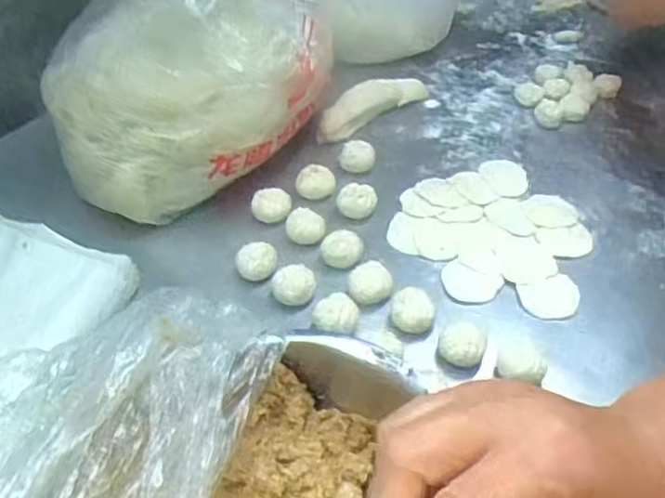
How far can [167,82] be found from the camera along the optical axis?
629 mm

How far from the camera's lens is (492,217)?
2.381ft

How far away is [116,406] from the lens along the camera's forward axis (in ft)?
1.37

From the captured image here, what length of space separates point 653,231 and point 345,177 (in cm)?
34.4

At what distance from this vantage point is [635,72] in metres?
0.93

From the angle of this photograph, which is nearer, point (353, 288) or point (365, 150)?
point (353, 288)

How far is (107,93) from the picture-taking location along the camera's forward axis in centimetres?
64.5

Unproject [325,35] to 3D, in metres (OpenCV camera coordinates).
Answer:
(-0.008, -0.235, 0.728)

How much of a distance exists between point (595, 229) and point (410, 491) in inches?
22.77

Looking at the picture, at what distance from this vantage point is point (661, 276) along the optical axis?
67.1 cm

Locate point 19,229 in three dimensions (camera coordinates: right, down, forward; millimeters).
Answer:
(-306, -20, 646)

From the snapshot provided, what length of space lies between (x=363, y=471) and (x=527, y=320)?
23.8cm

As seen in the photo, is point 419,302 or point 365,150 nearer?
point 419,302

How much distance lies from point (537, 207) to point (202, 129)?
37.4 cm

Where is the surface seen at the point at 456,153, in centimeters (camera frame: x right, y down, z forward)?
(15.3, -11.7, 81.5)

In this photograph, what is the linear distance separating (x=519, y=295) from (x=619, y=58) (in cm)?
49.3

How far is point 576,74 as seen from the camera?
897 mm

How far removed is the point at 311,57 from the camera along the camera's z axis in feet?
2.22

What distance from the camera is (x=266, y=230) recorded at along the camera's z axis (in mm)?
710

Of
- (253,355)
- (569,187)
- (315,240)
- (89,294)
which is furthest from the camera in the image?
(569,187)

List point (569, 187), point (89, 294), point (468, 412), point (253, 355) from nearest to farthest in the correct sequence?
1. point (468, 412)
2. point (253, 355)
3. point (89, 294)
4. point (569, 187)

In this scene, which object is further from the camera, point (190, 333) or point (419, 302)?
point (419, 302)

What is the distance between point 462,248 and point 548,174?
177 mm
